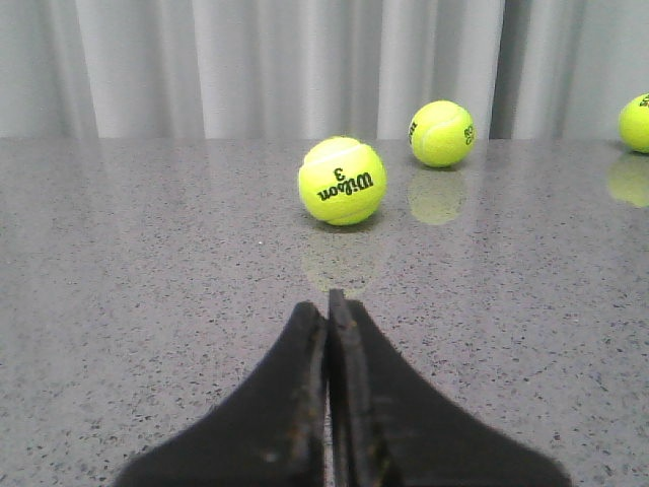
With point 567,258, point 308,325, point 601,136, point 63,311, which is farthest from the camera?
point 601,136

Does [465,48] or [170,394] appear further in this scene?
[465,48]

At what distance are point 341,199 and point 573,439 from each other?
0.209 metres

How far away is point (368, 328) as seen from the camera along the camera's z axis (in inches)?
3.83

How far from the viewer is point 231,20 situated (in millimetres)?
594

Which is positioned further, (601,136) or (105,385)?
(601,136)

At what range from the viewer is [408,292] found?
297mm

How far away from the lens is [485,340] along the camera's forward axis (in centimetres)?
25.4

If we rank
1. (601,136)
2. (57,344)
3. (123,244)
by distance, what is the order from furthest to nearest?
(601,136), (123,244), (57,344)

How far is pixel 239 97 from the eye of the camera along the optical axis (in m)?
0.635

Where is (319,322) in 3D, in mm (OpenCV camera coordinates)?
(-1, 20, 100)

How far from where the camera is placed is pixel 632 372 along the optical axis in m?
0.233

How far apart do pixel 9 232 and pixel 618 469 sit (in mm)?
408

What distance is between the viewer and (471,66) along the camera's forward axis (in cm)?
60.6

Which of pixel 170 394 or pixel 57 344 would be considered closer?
pixel 170 394

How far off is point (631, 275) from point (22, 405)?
339 mm

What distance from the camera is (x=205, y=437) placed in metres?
0.061

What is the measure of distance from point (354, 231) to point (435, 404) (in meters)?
0.309

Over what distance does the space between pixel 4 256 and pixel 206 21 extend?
0.359m

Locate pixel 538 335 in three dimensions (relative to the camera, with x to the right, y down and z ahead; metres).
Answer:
(0.110, 0.058, 0.259)

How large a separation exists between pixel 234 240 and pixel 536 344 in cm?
21.1

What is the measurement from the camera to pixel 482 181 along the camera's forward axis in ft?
1.605

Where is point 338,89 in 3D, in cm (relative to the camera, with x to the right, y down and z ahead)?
(1.6, -16.7, 62.5)
